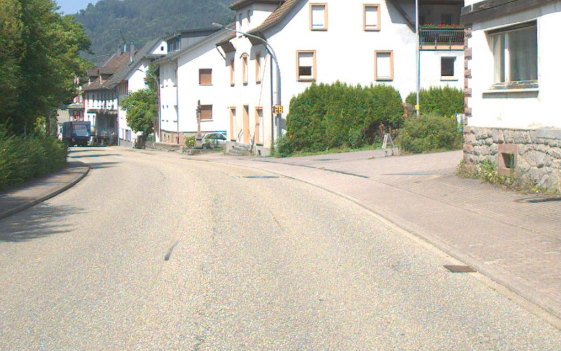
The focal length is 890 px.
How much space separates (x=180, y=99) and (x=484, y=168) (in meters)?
57.3

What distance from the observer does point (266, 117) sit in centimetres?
5325

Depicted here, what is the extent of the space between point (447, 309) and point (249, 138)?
4983 centimetres

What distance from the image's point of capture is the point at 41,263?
35.8ft

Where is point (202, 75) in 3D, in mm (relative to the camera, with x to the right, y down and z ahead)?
(-6741, -8209, 76910)

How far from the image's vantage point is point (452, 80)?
5600cm

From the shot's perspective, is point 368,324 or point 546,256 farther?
point 546,256

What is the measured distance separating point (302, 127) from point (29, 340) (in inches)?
1642

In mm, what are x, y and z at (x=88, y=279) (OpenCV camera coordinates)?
(-2050, 1054, 9603)

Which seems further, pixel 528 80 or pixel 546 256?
pixel 528 80

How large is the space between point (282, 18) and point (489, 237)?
41421mm

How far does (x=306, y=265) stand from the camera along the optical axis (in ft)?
34.0

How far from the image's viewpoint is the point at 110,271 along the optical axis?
10001 mm

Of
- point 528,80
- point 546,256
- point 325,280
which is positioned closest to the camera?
point 325,280

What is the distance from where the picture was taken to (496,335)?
7004mm

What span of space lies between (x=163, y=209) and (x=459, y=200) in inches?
229

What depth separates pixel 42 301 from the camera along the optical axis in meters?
8.43

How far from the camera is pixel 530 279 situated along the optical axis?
9153 millimetres

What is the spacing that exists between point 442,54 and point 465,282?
47.9 m

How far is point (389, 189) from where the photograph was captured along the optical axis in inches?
848

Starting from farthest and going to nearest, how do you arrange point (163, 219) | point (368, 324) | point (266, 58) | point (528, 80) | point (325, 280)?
point (266, 58) → point (528, 80) → point (163, 219) → point (325, 280) → point (368, 324)

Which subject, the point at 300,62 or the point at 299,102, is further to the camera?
the point at 300,62

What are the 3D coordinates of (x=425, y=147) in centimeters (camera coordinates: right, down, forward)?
(603, -112, 3695)
